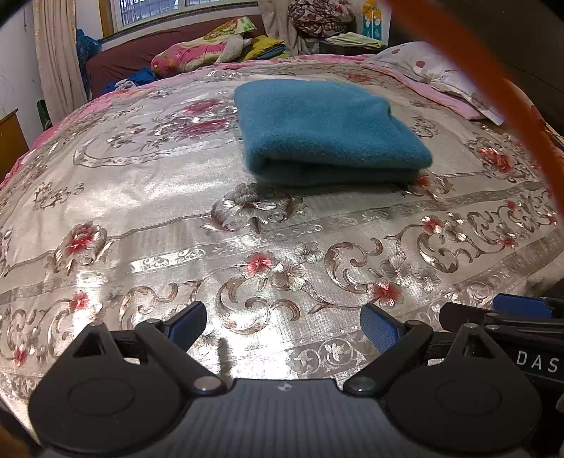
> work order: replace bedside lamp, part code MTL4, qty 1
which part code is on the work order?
the part code is MTL4.
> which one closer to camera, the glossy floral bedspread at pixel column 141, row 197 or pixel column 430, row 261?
Pixel column 430, row 261, it seems.
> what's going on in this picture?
a black gripper is held over a bed with a shiny floral cover, with a folded piece of fabric lying on it and more cloth piled at the far end.
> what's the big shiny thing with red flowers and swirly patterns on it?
it's a bedspread.
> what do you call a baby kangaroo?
a joey
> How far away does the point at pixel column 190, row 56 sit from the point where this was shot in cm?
Close to 135.3cm.
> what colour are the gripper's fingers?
they're black.
